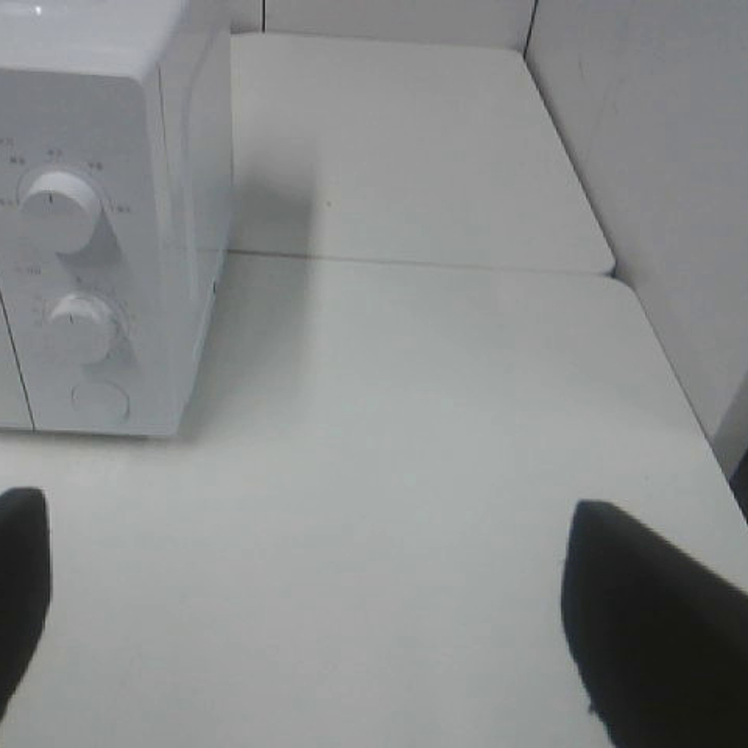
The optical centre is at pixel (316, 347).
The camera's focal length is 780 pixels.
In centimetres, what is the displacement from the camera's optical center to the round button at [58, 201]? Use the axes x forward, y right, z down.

(37.1, -12.2, -6.8)

